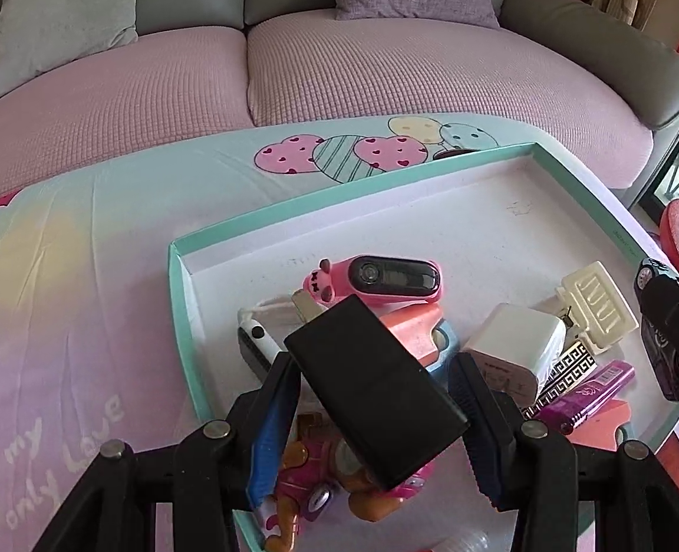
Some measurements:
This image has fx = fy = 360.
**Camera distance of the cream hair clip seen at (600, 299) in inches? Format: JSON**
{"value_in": 6.8}

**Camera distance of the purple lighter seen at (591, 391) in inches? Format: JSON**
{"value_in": 5.7}

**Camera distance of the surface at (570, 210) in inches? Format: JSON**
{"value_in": 9.8}

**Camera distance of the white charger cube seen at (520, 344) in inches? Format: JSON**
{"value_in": 5.8}

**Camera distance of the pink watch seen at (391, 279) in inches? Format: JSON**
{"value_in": 6.3}

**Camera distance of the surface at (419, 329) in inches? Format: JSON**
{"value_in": 6.4}

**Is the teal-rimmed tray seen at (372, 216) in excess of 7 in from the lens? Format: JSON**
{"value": true}

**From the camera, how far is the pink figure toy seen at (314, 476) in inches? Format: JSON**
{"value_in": 5.1}

